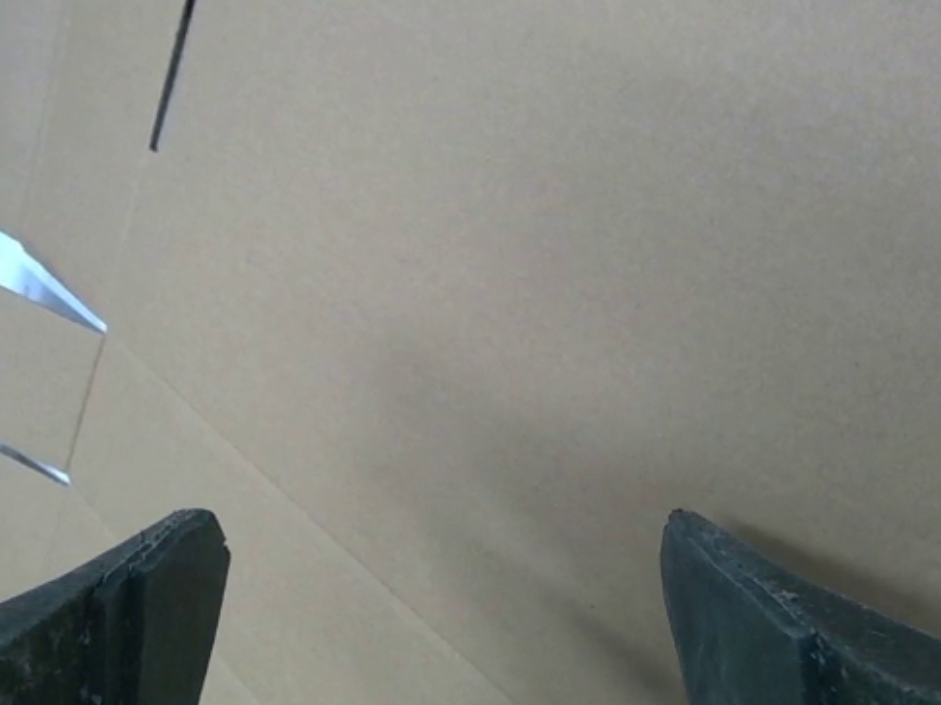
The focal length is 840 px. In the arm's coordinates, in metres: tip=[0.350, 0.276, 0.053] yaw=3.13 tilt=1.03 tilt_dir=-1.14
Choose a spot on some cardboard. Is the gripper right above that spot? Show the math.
Cardboard: pixel (592, 242)
Where the gripper would land: (549, 512)
Offset right in the image ≈ 0.012 m
Offset up in the image ≈ 0.056 m
Image right, in the arm's axes = (cos(yaw), sin(yaw)) = (cos(3.13), sin(3.13)) = (-1.000, 0.012)
Image up, in the arm's axes = (-sin(yaw), cos(yaw)) = (-0.012, -1.000)
Move = offset right · image right + offset up · image up = 0.012 · (-1.000, 0.012) + 0.056 · (-0.012, -1.000) = (-0.013, -0.056) m
Goal = tip + move = (0.350, 0.276) + (-0.013, -0.056) = (0.337, 0.220) m
Length of the move = √((-0.013)² + (-0.056)²) = 0.057 m
Lined up (within 0.02 m)? 0.057 ≥ 0.02, so no
